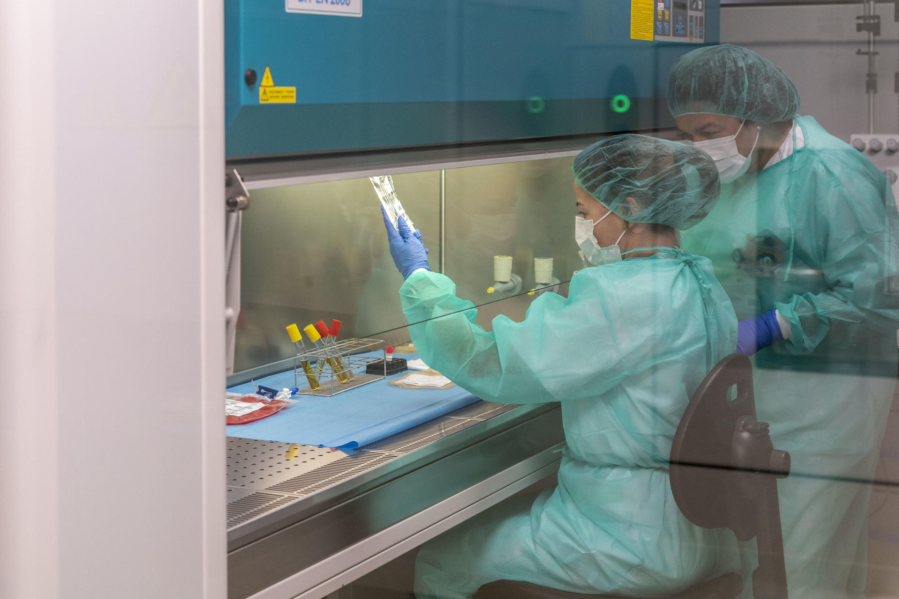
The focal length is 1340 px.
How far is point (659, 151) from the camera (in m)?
2.695
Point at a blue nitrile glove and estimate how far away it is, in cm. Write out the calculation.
Position in the image: (405, 247)
Endpoints: (382, 206), (417, 267)
Size in the image = sqrt((417 - 382)**2 + (267 - 206)**2) = 70 px
Real size ~ 14.6 cm
Depth = focal length * real size / size in the image = 1340 * 14.6 / 70 = 279.5 cm
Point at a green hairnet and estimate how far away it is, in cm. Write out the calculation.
Position in the image: (649, 178)
Endpoints: (573, 163), (718, 195)
Size in the image = sqrt((718 - 573)**2 + (195 - 163)**2) = 148 px
Real size ~ 29.8 cm
Depth = focal length * real size / size in the image = 1340 * 29.8 / 148 = 269.8 cm
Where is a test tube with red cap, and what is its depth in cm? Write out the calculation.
Position in the image: (331, 351)
Endpoints: (318, 321), (343, 382)
Size in the image = sqrt((343 - 318)**2 + (382 - 321)**2) = 66 px
Real size ~ 14.9 cm
Depth = focal length * real size / size in the image = 1340 * 14.9 / 66 = 302.5 cm
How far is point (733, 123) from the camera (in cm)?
272.0
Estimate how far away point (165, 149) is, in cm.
200.3
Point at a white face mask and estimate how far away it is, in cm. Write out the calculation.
Position in the image: (727, 155)
Endpoints: (692, 142), (748, 169)
Size in the image = sqrt((748 - 692)**2 + (169 - 142)**2) = 62 px
Real size ~ 12.6 cm
Depth = focal length * real size / size in the image = 1340 * 12.6 / 62 = 272.3 cm
